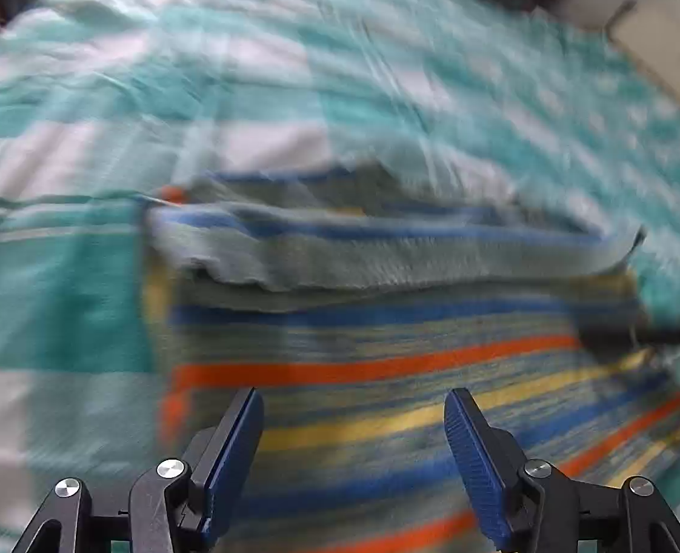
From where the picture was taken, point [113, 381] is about 12.3 centimeters away.
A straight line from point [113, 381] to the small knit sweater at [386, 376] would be 11.6 centimeters long.
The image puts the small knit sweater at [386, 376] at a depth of 16.1 centimeters.
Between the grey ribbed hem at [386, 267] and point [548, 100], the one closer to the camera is the grey ribbed hem at [386, 267].
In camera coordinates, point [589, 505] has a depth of 5.7 centimeters.
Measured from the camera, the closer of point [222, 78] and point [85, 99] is point [85, 99].
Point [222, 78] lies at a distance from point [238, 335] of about 21.8 centimeters.
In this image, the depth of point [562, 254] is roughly 25.4 centimeters.
